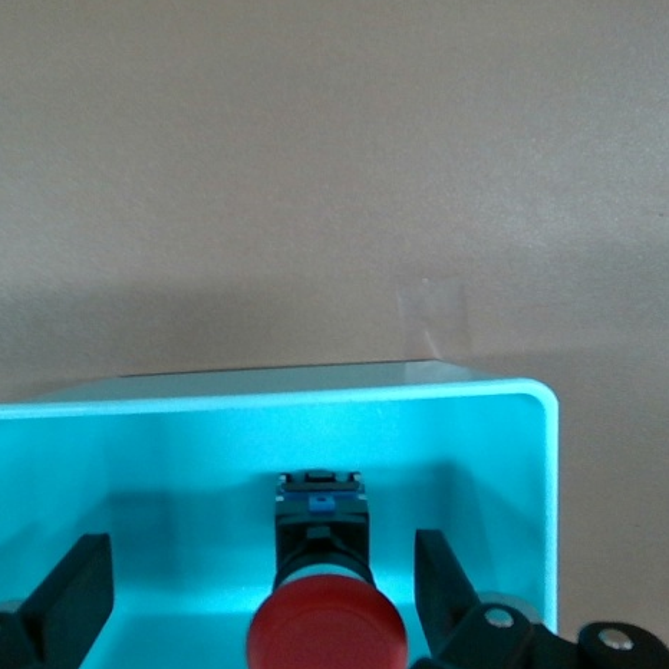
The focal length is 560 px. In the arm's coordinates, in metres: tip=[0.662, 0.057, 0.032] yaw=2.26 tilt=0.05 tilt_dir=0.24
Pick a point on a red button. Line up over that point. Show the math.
Red button: at (328, 626)
Where the gripper would land: (268, 530)
Gap right in the image ≈ 0.018 m
Gap up in the image ≈ -0.006 m
Image right, in the arm's axes = (cos(yaw), sin(yaw)) = (cos(2.26), sin(2.26)) = (-0.636, 0.772)
Image up, in the arm's axes = (-sin(yaw), cos(yaw)) = (-0.772, -0.636)
Move = gap right * image right + gap up * image up = 0.018 * (-0.636, 0.772) + (-0.006) * (-0.772, -0.636) = (-0.007, 0.018) m
Target = tip + move = (0.662, 0.057) + (-0.007, 0.018) = (0.655, 0.075) m
Length of the move = sqrt((-0.007)^2 + 0.018^2) = 0.019 m
Lined up already (within 0.02 m)? 0.019 < 0.02, so yes
